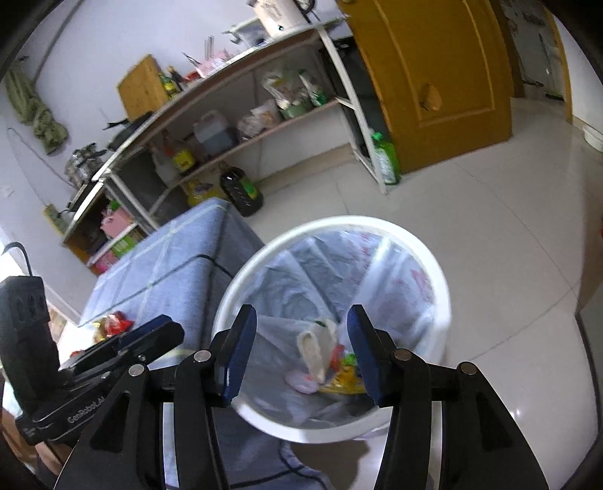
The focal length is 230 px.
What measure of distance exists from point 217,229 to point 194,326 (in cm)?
19.8

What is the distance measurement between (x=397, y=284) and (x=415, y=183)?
809 mm

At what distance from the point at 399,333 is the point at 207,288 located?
0.259 metres

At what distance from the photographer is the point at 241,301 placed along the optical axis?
27.6 centimetres

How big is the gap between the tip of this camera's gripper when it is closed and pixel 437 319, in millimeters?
109

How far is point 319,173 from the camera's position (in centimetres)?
126.3

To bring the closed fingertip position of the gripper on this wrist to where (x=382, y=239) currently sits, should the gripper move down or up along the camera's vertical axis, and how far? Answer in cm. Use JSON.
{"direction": "up", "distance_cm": 5.2}

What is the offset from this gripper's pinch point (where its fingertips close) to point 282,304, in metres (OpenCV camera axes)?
(-0.027, 0.037, 0.200)

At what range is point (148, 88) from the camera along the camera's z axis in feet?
2.535

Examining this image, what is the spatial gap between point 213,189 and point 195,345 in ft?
3.698

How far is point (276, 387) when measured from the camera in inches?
9.19

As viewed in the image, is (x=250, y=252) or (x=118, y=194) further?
(x=118, y=194)

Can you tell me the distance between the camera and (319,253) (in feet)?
0.994

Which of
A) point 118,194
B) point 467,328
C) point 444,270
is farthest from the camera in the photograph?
point 118,194

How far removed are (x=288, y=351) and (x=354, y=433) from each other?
20.4cm

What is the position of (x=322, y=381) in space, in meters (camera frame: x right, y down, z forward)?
(0.032, 0.179, 0.290)

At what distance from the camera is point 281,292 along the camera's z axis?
32.4 cm

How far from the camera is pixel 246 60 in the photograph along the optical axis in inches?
22.43

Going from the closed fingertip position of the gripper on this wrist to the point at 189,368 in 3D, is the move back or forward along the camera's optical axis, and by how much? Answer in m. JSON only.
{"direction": "back", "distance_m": 0.061}

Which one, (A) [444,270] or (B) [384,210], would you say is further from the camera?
(B) [384,210]

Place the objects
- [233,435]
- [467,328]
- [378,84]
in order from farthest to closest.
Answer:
[378,84]
[467,328]
[233,435]

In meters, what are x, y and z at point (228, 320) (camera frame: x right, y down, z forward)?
(-0.083, 0.078, 0.254)

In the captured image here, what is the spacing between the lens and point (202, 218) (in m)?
0.424

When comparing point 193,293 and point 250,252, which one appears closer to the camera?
point 193,293

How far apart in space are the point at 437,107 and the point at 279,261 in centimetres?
96.5

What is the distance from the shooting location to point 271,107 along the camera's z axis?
903 mm

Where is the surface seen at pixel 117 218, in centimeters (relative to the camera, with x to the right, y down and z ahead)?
(-86.4, -16.6, 83.8)
